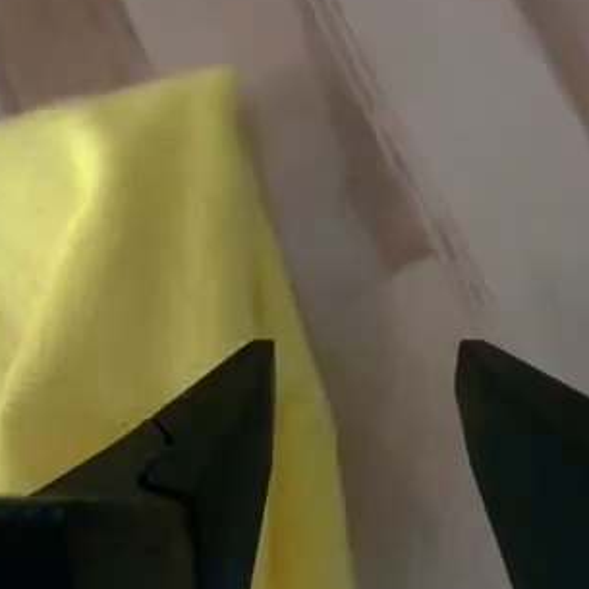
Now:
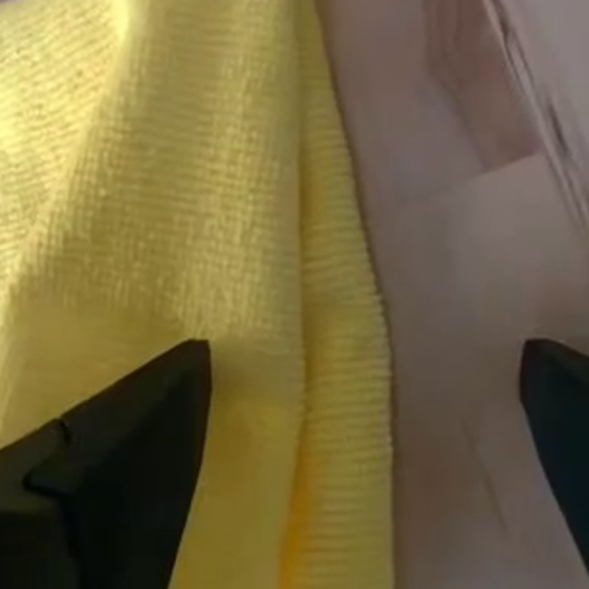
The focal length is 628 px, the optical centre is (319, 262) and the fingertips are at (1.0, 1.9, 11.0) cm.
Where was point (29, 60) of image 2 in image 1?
out of view
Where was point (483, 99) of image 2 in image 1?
[386, 217]
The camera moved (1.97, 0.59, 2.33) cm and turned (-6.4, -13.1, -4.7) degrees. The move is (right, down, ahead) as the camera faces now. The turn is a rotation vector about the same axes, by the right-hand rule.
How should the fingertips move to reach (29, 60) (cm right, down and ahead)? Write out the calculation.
In image 1: out of view, so can't triangulate
Depth by eye ≈ 13.6 cm
Right of the camera = (x − centre x) × depth / focal length = (29 − 319) × 13.6 / 628 = -6.3 cm
Down from the camera = (y − centre y) × depth / focal length = (60 − 262) × 13.6 / 628 = -4.4 cm
From the fingertips = (right, down, depth) − fingertips = (-6.3, -4.4, 13.6) − (1.0, 1.9, 11.0) = (-7.3, -6.3, 2.6) cm
Is that point where the fingertips would close? no
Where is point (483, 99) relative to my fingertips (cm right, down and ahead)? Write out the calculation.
In image 1: (386, 217)
Lens distortion: small
Corrected for the turn = (386, 217) rotated by (6.4, 13.1, 4.7) degrees = (546, 153)
Disparity in x = 546 − 483 = 63 px
Pixels from centre = 546 − 319 = 227 px
Depth = (focal length × move right − pixels from centre × move ahead) / disparity = (628 × 1.97 − 227 × 2.33) / 63 = (1237.16 − 528.91) / 63 = 708.25 / 63 = 11.2 cm
Right of the camera = (x − centre x) × depth / focal length = (483 − 319) × 11.2 / 628 = 2.9 cm
Down from the camera = (y − centre y) × depth / focal length = (99 − 262) × 11.2 / 628 = -2.9 cm
From the fingertips = (right, down, depth) − fingertips = (2.9, -2.9, 11.2) − (1.0, 1.9, 11.0) = (1.9, -4.8, 0.2) cm
Is that point where the fingertips would close? no
